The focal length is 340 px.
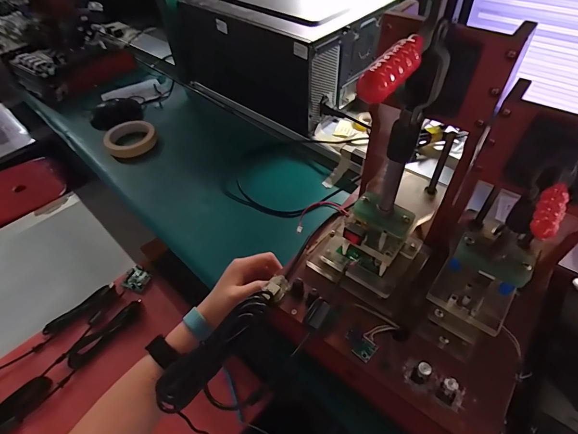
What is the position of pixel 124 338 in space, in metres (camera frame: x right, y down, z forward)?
(-0.321, 0.238, 0.657)

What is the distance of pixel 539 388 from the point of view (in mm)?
319

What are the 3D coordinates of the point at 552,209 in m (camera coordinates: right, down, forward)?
(0.156, -0.005, 0.199)

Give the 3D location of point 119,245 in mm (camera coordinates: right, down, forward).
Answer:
(-501, 85, 995)

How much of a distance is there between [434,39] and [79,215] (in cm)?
93.6

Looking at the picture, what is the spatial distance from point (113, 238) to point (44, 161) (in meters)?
0.352

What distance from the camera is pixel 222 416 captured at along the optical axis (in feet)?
1.730

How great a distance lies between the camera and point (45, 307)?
89.2 cm

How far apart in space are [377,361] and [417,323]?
0.059 m

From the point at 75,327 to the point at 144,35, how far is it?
0.872m

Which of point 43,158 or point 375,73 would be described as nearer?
point 375,73

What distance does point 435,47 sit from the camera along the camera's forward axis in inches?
9.08

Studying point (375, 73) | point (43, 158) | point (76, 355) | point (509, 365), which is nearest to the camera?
point (375, 73)

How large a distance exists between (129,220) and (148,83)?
15.87 inches

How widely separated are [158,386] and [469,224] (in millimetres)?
378

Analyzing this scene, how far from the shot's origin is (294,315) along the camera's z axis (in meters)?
0.365

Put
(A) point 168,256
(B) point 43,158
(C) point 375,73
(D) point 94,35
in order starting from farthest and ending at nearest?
1. (B) point 43,158
2. (D) point 94,35
3. (A) point 168,256
4. (C) point 375,73

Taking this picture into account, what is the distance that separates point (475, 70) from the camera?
261 mm

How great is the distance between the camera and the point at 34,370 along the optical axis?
61.5 cm

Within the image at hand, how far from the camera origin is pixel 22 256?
2.701 feet

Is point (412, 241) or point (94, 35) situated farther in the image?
point (94, 35)

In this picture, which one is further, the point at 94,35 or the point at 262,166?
the point at 94,35

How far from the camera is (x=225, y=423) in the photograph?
53.2cm
